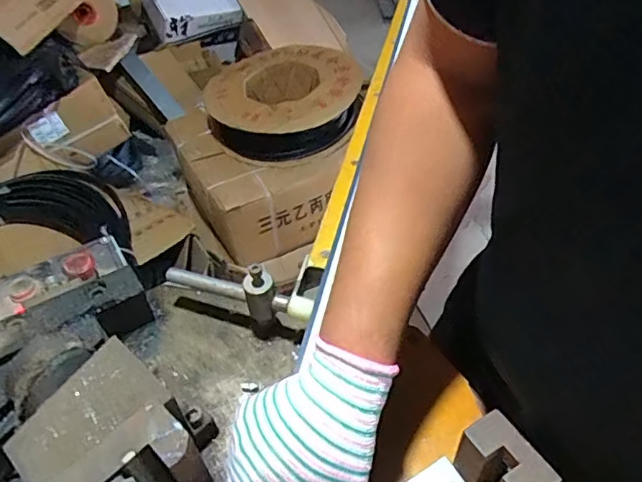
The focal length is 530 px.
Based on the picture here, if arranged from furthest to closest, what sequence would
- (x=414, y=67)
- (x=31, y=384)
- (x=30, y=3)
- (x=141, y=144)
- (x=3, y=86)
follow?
1. (x=141, y=144)
2. (x=30, y=3)
3. (x=3, y=86)
4. (x=31, y=384)
5. (x=414, y=67)

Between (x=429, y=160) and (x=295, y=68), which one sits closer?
(x=429, y=160)

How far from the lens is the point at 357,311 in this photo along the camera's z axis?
1.199 ft

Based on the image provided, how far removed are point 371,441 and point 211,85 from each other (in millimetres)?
1415

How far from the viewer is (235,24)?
95.08 inches

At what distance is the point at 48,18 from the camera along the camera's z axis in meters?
1.807

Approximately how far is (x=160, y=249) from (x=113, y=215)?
17.2 centimetres

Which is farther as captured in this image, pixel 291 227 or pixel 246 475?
pixel 291 227

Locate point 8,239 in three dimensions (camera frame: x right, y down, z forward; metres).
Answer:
(-0.853, -0.005, 1.462)

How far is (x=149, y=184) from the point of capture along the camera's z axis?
1.981m

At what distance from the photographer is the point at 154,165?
2.040 meters

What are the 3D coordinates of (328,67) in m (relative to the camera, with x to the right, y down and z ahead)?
(0.024, -0.534, 1.644)

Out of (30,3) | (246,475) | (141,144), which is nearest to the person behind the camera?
(246,475)

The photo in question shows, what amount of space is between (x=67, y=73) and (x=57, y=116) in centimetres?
20.2

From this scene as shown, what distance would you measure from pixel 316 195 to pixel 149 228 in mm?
507

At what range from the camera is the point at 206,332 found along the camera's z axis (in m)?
0.546

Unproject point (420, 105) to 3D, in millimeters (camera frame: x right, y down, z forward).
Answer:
(68, -93, 365)

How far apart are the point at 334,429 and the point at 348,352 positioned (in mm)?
51

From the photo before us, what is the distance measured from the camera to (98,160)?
175.9 cm

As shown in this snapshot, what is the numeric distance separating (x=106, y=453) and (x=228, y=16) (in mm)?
2338

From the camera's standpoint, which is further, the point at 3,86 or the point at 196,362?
the point at 3,86

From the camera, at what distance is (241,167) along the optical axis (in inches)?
59.37

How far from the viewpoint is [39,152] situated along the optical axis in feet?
5.094
